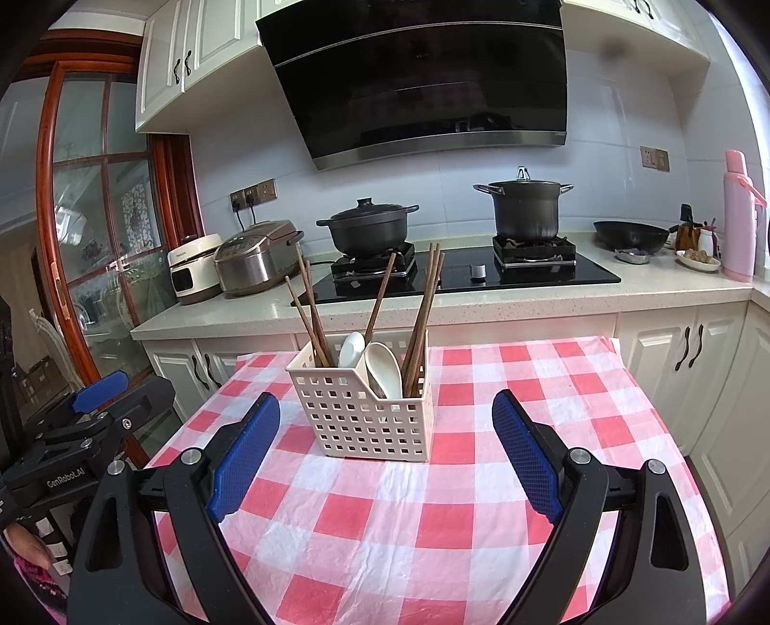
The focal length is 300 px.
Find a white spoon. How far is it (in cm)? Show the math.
Pixel: (383, 368)
Edge pixels: (371, 375), (399, 366)
Size in the image = √((399 - 371)² + (375 - 366)²) = 29 px
Actual size ≈ 3.4 cm
Depth = focal length × actual size / size in the image = 300 × 3.4 / 29 = 35.2 cm
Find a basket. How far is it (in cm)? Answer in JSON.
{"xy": [354, 424], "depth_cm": 33.0}
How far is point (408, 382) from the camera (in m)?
0.33
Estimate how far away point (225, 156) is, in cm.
110.4
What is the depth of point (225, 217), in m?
1.23
